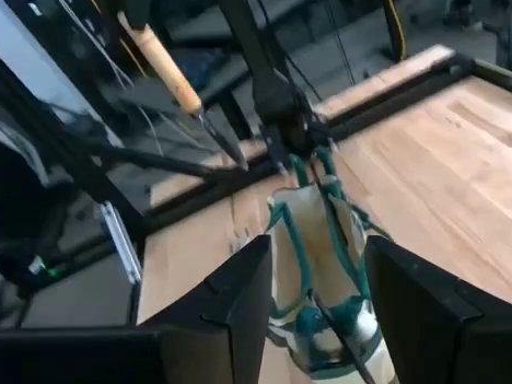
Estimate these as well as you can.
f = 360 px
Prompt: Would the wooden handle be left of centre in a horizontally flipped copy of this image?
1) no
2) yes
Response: 1

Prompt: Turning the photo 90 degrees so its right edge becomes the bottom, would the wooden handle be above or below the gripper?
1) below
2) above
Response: 2

